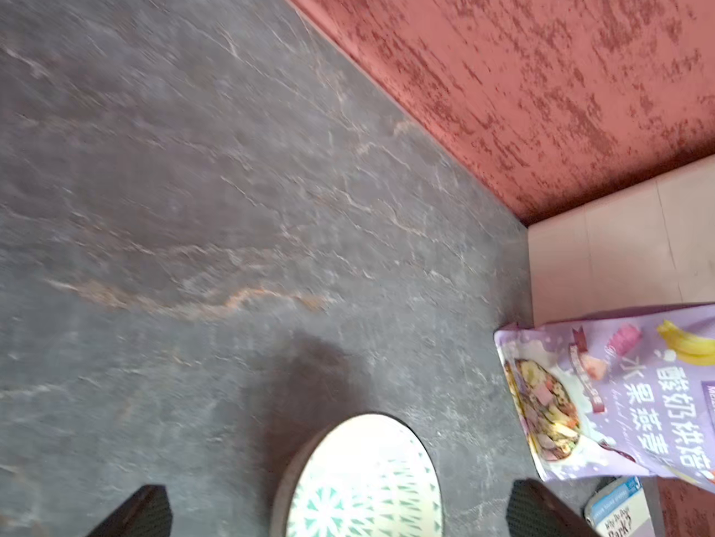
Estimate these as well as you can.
### Judged from the camera's view, is the sentence 'the lilac pouch is not on the gripper's right' true or false?
false

### Would the lilac pouch be cut away before the middle if you cropped the photo bit by bit from its left side?
no

